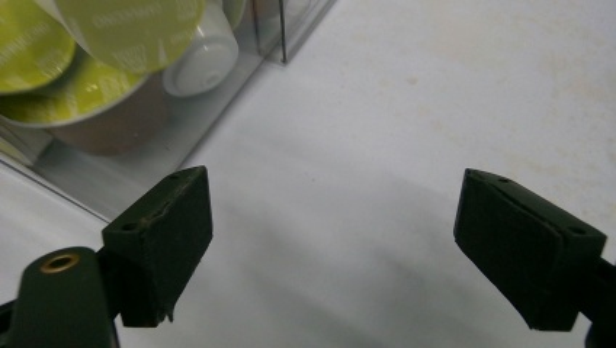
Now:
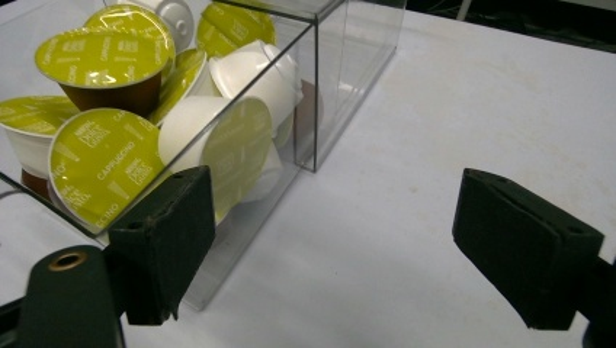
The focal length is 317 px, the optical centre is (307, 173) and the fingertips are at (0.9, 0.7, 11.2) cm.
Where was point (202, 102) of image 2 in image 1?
out of view
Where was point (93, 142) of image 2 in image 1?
out of view
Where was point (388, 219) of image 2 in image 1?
[380, 115]
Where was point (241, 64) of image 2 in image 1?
out of view
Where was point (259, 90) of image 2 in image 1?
out of view
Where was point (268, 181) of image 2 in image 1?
[214, 58]
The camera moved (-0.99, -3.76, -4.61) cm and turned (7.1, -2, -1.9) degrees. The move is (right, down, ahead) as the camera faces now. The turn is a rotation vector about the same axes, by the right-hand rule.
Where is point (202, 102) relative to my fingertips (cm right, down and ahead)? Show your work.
Same point in image 1: out of view, so can't triangulate
Depth by eye: about 13.3 cm
Right of the camera = (x - centre x) * depth / focal length = (202 - 307) * 13.3 / 317 = -4.4 cm
Down from the camera = (y - centre y) * depth / focal length = (102 - 173) * 13.3 / 317 = -3.0 cm
From the fingertips = (right, down, depth) - fingertips = (-4.4, -3.0, 13.3) - (0.9, 0.7, 11.2) = (-5.3, -3.7, 2.1) cm
If I closed now, would that point be between the fingertips? no
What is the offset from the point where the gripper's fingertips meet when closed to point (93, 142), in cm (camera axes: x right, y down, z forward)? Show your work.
Same point in image 1: out of view, so can't triangulate
Depth by eye: about 12.1 cm
Right of the camera = (x - centre x) * depth / focal length = (93 - 307) * 12.1 / 317 = -8.2 cm
Down from the camera = (y - centre y) * depth / focal length = (142 - 173) * 12.1 / 317 = -1.2 cm
From the fingertips = (right, down, depth) - fingertips = (-8.2, -1.2, 12.1) - (0.9, 0.7, 11.2) = (-9.1, -1.9, 0.9) cm
If I closed now, would that point be between the fingertips? no
